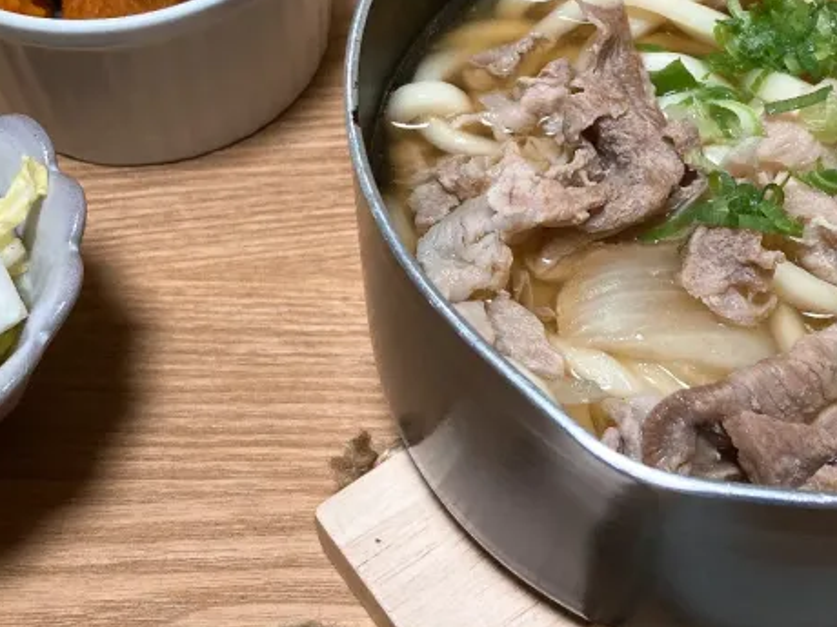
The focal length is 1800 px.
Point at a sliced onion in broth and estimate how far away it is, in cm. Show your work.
Position in the image: (650, 313)
Endpoints: (566, 280), (768, 357)
Apparent size = sqrt((768 - 566)^2 + (357 - 280)^2) = 216 px
Real size ≈ 3.6 cm
Depth = focal length * real size / apparent size = 1800 * 3.6 / 216 = 30.0 cm
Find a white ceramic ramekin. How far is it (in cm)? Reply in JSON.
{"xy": [164, 48], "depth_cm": 34.4}
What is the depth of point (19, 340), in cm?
31.2
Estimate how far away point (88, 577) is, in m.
0.31
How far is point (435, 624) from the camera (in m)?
0.29
